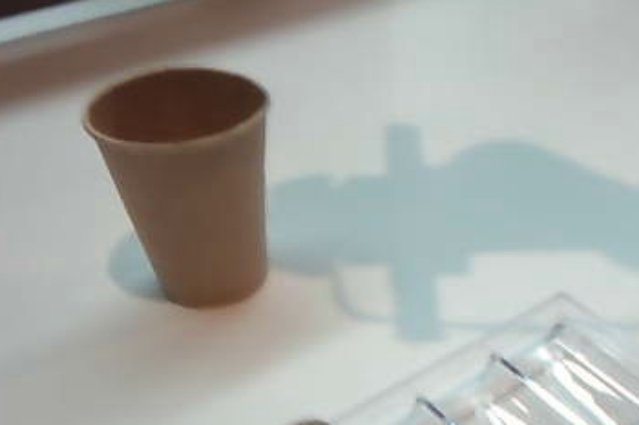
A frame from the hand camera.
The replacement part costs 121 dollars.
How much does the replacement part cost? 121 dollars
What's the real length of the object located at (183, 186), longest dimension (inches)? 4
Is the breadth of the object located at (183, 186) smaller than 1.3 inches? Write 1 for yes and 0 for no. 0
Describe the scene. A brown, empty-looking cup stands on a white surface. A bluish shadow stretches across the surface to its right, and part of a clear, ridged plastic object is visible at the lower right.
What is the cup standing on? A white surface
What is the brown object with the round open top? A cup
